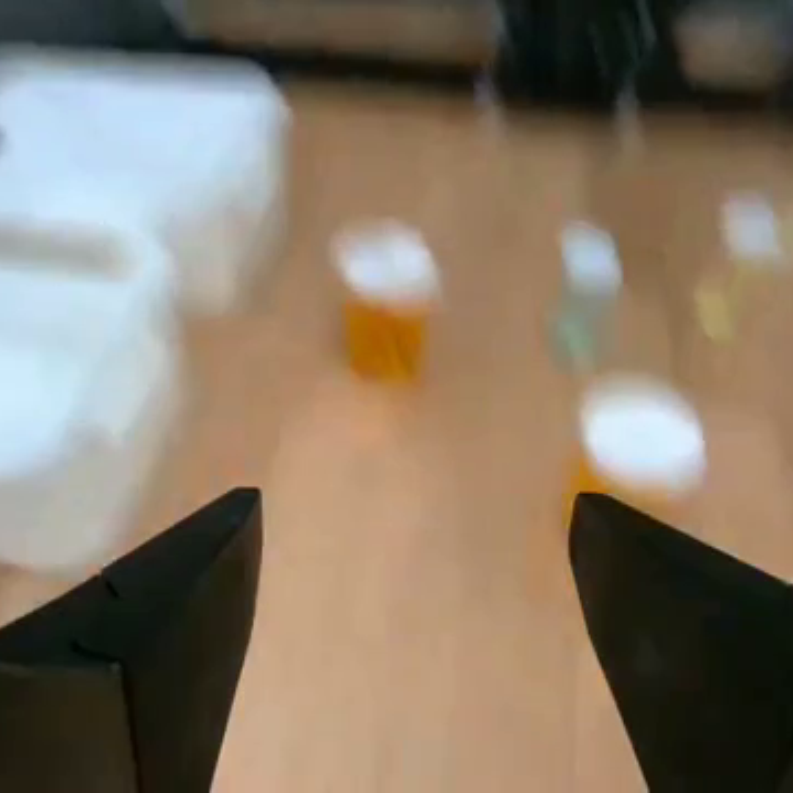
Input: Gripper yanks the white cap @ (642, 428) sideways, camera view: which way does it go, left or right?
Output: left
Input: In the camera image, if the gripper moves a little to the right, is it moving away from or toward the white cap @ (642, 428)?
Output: toward
